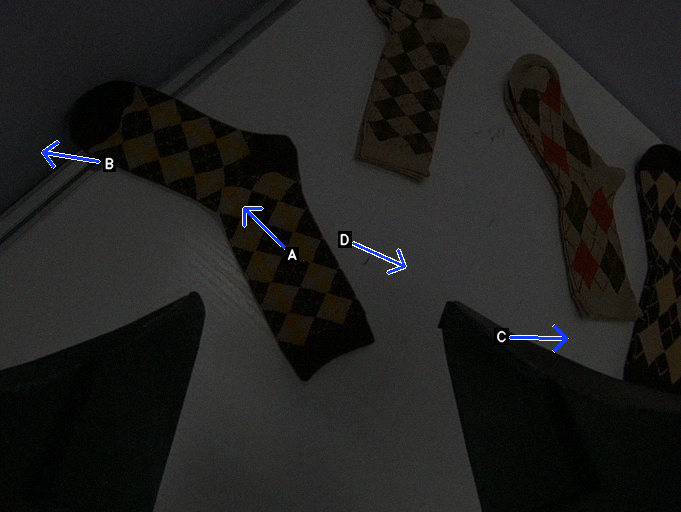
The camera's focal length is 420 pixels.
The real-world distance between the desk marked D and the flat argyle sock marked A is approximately 15.5 cm.
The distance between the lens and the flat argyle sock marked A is 35.2 cm.
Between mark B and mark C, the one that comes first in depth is mark B.
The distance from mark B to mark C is 51.0 cm.
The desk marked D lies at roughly 39.3 cm from the camera.
